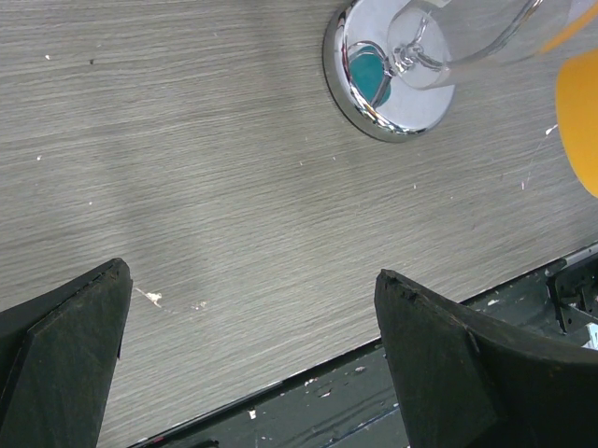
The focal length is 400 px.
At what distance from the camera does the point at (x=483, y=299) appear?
17.8 in
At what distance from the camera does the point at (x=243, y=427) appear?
12.7 in
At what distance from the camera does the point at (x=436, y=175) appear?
17.0 in
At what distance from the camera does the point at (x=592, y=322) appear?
20.6 in
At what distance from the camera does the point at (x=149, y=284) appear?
11.6 in
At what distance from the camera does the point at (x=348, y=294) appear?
14.8 in
